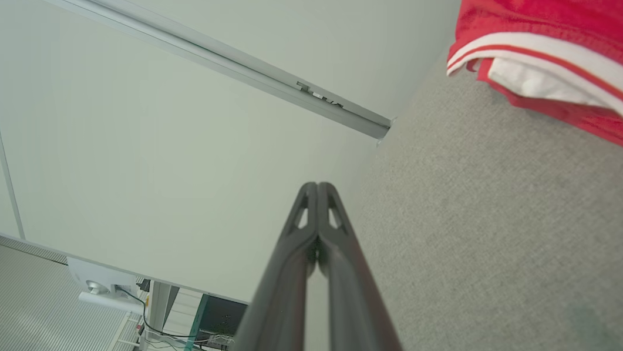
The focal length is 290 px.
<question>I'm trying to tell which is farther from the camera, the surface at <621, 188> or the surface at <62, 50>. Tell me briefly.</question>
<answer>The surface at <62, 50>, it's more distant.</answer>
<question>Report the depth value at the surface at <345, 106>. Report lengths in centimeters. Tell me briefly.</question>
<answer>Depth: 73.7 cm.</answer>
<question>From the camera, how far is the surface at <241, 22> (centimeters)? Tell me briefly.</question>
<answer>The surface at <241, 22> sits about 63.0 cm away.</answer>
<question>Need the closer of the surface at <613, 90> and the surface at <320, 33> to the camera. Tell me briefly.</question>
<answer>The surface at <613, 90>, it seems.</answer>
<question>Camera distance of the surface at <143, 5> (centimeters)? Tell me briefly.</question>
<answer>It's roughly 62.4 cm from the lens.</answer>
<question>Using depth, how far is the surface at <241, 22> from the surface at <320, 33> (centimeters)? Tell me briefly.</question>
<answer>roughly 17.4 cm</answer>
